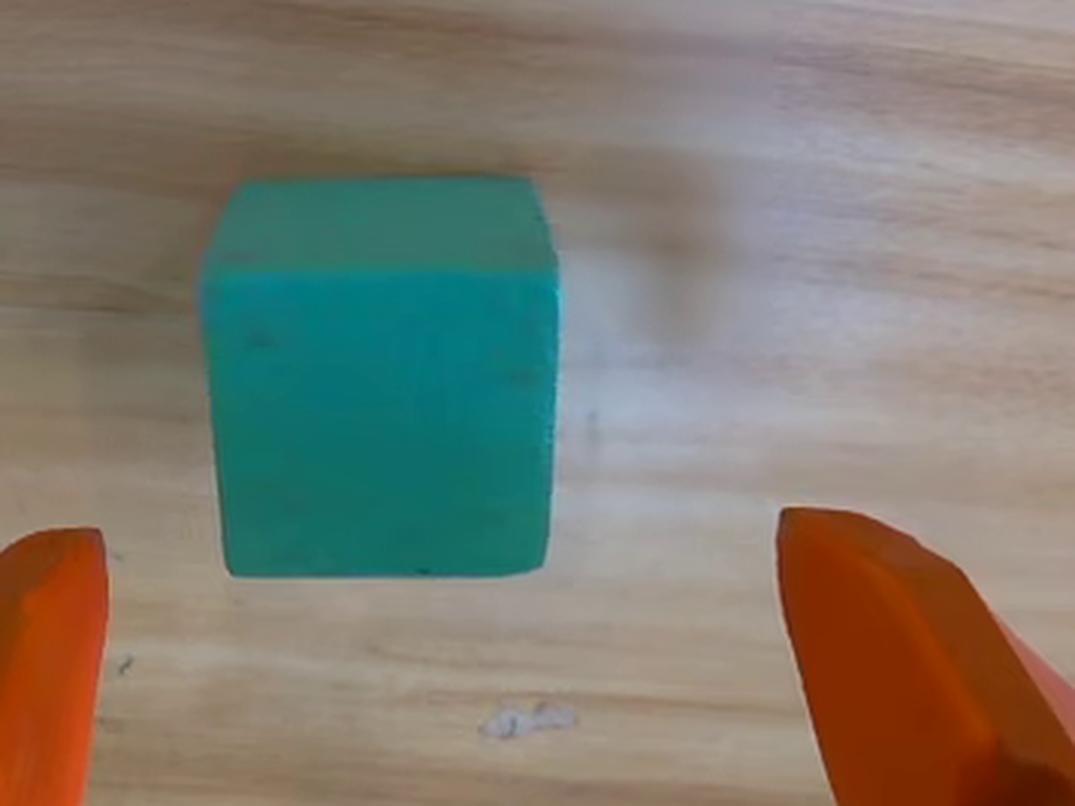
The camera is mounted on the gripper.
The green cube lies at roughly 0.136 metres from the camera.
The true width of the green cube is 0.040 metres.
